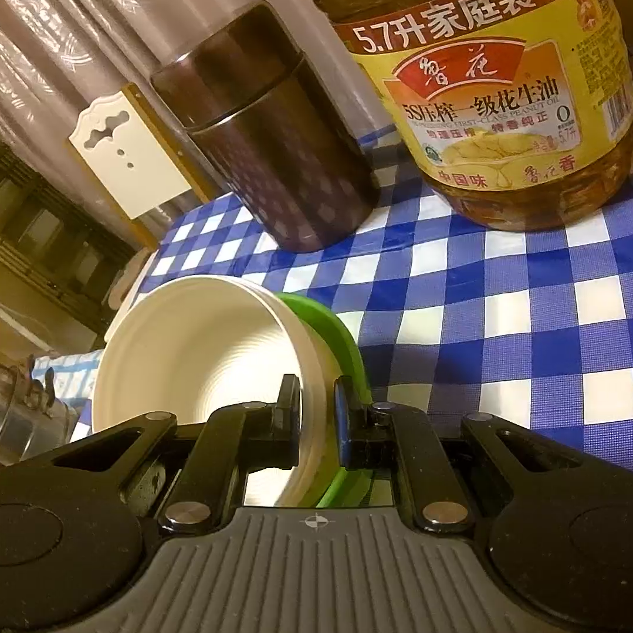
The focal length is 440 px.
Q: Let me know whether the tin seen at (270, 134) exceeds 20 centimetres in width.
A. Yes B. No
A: B
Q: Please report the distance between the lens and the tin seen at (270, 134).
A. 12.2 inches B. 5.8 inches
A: A
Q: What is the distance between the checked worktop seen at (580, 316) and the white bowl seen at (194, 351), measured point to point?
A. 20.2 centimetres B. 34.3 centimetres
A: A
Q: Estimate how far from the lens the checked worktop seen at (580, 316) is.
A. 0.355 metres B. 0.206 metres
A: B
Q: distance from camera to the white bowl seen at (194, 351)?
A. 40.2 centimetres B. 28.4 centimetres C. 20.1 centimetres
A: C
